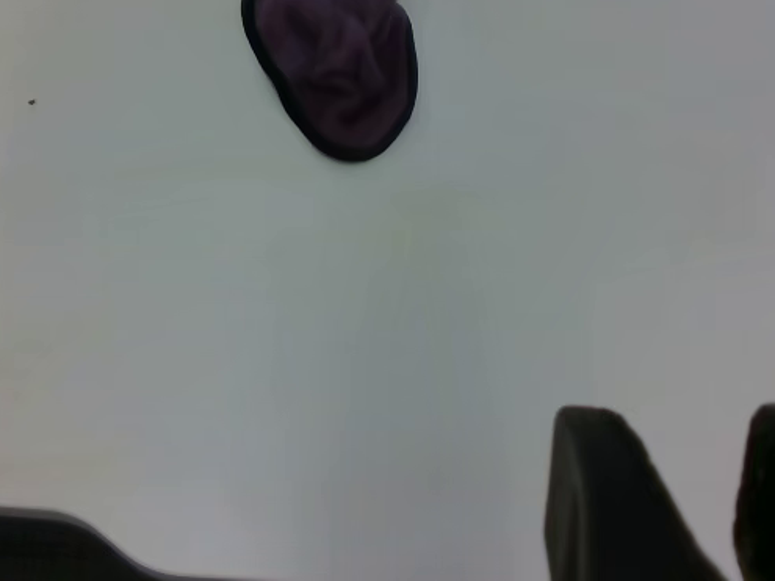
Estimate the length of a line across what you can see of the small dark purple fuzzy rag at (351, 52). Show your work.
Actual size ≈ 12.1 cm
Opposite edges: (243, 18), (417, 74)
Size in the image = sqrt((417 - 243)^2 + (74 - 18)^2) = 183 px
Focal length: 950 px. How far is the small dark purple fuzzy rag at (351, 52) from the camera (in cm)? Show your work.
Depth = focal length * actual size / size in the image = 950 * 12.1 / 183 = 62.8 cm
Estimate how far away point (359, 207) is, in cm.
56.2
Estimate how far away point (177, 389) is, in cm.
49.5
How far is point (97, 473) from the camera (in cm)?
46.9
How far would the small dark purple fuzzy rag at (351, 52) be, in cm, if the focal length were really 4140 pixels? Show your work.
Depth = focal length * actual size / size in the image = 4140 * 12.1 / 183 = 273.7 cm
